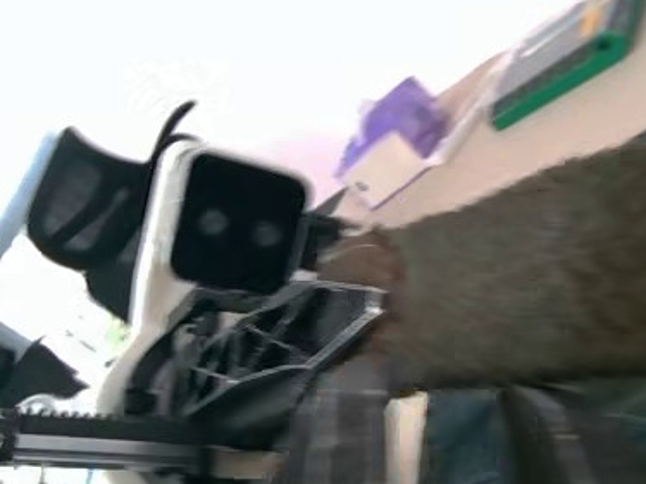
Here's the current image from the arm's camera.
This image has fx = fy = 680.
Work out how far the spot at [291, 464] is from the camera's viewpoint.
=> The camera is 0.074 metres from the spot at [291, 464].
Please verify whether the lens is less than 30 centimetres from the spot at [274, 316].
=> yep
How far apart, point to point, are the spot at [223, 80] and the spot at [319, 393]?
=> 1.222 metres or so.
